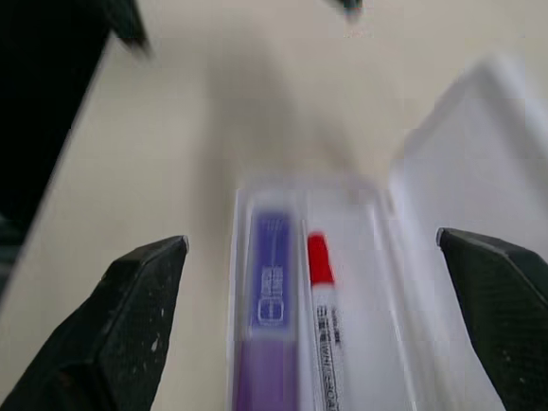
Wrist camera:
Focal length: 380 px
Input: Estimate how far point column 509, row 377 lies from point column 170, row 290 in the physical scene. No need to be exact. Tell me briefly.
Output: Around 3 inches, point to point.
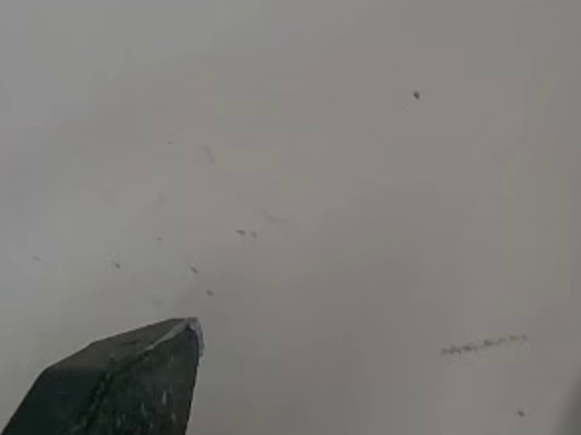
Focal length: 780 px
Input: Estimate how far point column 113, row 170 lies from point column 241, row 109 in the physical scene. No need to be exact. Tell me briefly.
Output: Around 1 inch, point to point.
